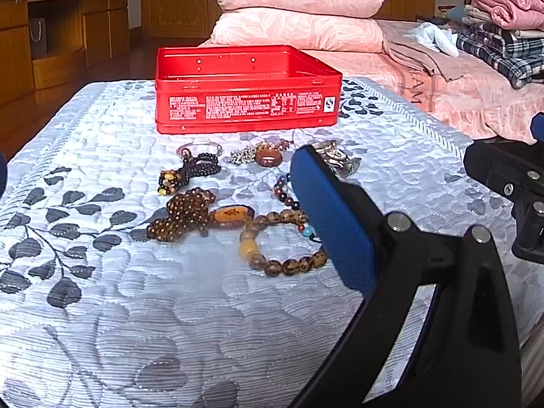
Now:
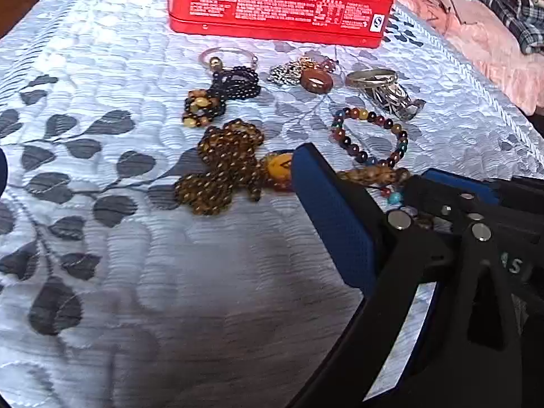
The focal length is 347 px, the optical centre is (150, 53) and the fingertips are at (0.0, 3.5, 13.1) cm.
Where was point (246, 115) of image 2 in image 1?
[206, 186]
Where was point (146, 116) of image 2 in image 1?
[133, 190]
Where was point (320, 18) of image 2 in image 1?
[276, 109]
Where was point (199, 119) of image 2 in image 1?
[169, 189]
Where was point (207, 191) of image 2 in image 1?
[167, 229]
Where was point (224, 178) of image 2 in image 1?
[180, 221]
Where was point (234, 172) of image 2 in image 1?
[188, 218]
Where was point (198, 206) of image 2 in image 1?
[160, 238]
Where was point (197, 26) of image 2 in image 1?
[177, 128]
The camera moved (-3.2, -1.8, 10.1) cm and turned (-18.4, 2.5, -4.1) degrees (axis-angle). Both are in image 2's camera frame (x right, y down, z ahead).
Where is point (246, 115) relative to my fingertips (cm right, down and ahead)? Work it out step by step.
Match in image 1: (206, 186)
Lens distortion: small
Without the rotation = (206, 186) rotated by (18.4, -2.5, 4.1) degrees = (182, 71)
Disparity in x = 182 − 246 = -64 px
Pixels from centre = 182 − 150 = 32 px
Depth = (focal length × move right − pixels from centre × move ahead) ÷ disparity = (347 × (-3.2) − 32 × 10.1) ÷ (-64) = (-1110.4 − 323.2) ÷ (-64) = -1433.6 ÷ (-64) = 22.4 cm
Right of the camera ≈ 6.4 cm
Down from the camera ≈ 4.1 cm
From the fingertips = (right, down, depth) − fingertips = (6.4, 4.1, 22.4) − (0.0, 3.5, 13.1) = (6.4, 0.6, 9.3) cm
Is that point where the fingertips would close? no
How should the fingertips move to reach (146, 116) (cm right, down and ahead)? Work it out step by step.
Match in image 1: (133, 190)
Lens distortion: too large to triangulate
Estimated depth ≈ 22.2 cm
Right of the camera = (x − centre x) × depth ÷ focal length = (146 − 150) × 22.2 ÷ 347 = -0.3 cm
Down from the camera = (y − centre y) × depth ÷ focal length = (116 − 53) × 22.2 ÷ 347 = 4.0 cm
From the fingertips = (right, down, depth) − fingertips = (-0.3, 4.0, 22.2) − (0.0, 3.5, 13.1) = (-0.3, 0.5, 9.1) cm
Is that point where the fingertips would close? no
